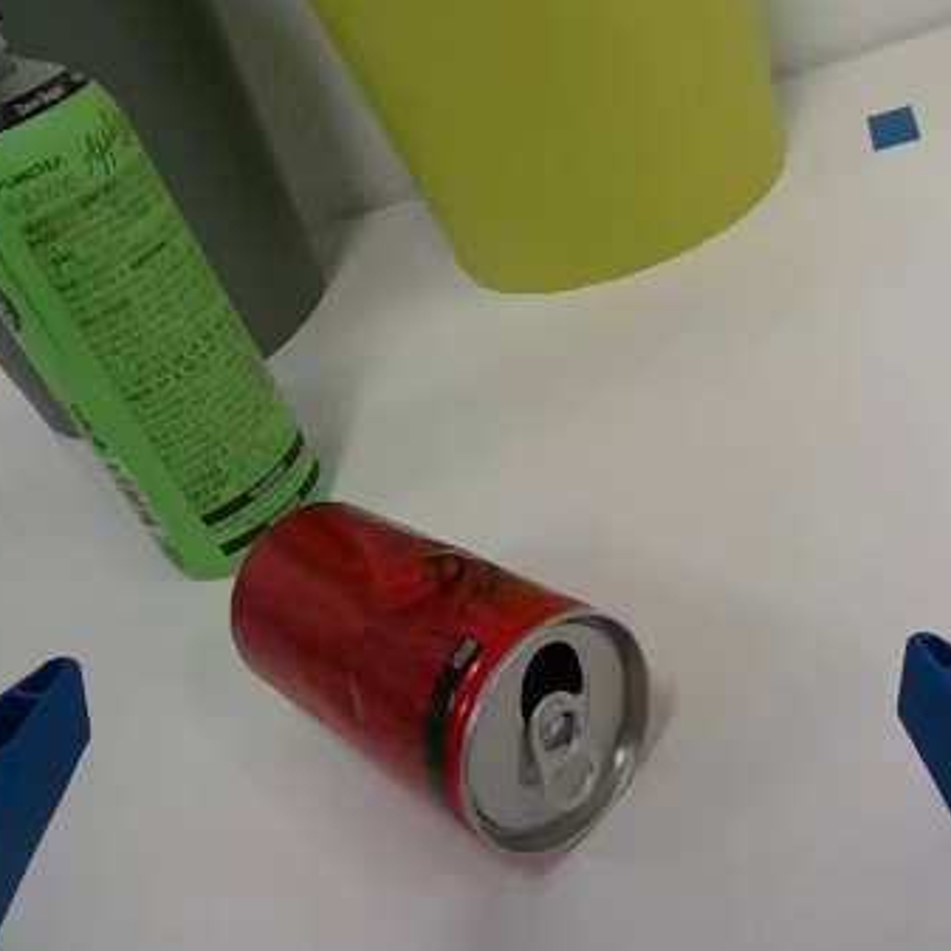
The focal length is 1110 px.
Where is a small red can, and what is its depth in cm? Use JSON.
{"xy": [520, 715], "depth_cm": 22.4}
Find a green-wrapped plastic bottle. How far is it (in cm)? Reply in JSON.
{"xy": [46, 196], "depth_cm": 31.4}
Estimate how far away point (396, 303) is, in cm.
52.5
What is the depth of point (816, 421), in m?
0.329
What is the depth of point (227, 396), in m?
0.357
